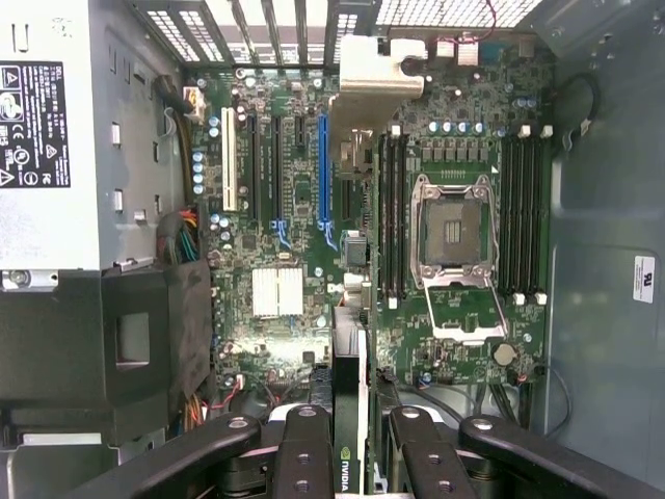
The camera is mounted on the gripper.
far object the surface at (x=460, y=129) vs the surface at (x=384, y=15): the surface at (x=460, y=129)
more distant of the empty CPU socket @ (x=452, y=230) / the surface at (x=79, y=169): the empty CPU socket @ (x=452, y=230)
greater camera distance (the surface at (x=40, y=467), the surface at (x=424, y=203)): the surface at (x=424, y=203)
